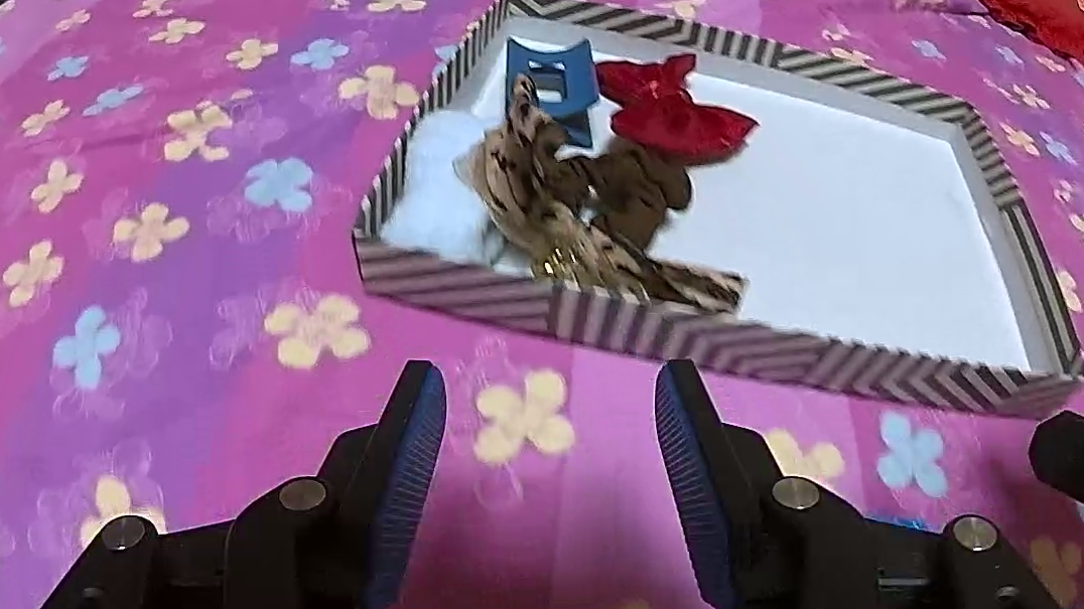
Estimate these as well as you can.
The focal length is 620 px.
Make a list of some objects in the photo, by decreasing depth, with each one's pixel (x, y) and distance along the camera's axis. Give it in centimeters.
blue plastic object: [564, 82]; 32.5 cm
red fabric bow: [657, 112]; 30.9 cm
leopard print scrunchie: [515, 172]; 23.5 cm

